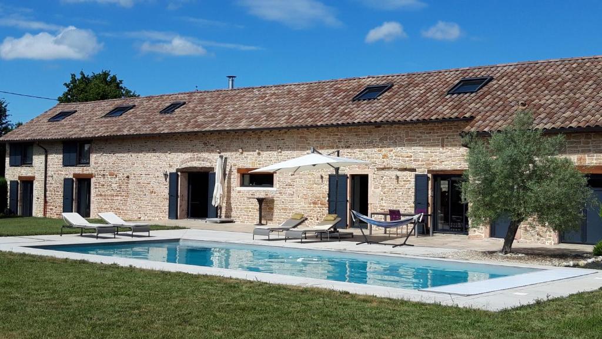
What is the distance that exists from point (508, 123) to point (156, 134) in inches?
468

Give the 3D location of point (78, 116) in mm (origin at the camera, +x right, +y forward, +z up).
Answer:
(-9256, 27781, 2213)

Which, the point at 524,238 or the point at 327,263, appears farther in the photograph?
the point at 524,238

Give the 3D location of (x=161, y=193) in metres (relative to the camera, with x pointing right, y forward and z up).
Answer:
(-4.80, 22.95, -0.84)

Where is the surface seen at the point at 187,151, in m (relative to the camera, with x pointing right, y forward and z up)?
(-3.80, 22.30, 0.60)

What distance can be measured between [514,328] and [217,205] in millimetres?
15922

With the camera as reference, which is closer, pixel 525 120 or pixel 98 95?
pixel 525 120

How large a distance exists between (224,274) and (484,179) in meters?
5.54

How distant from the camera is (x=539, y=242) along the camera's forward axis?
50.8 ft

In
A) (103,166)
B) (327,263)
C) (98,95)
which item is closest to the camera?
(327,263)

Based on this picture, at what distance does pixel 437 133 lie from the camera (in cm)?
1725

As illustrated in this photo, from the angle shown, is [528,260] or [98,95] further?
[98,95]

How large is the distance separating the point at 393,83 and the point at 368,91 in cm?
82

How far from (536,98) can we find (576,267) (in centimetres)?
688

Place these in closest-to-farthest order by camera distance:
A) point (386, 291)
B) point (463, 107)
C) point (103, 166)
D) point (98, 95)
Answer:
point (386, 291) < point (463, 107) < point (103, 166) < point (98, 95)

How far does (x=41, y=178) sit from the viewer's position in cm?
2658

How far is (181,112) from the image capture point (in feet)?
78.9

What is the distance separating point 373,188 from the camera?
1839 centimetres

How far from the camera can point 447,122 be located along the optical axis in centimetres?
1697

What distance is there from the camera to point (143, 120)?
24.4m

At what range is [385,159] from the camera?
59.6 feet

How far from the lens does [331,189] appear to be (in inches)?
756

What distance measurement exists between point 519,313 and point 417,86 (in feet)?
45.6
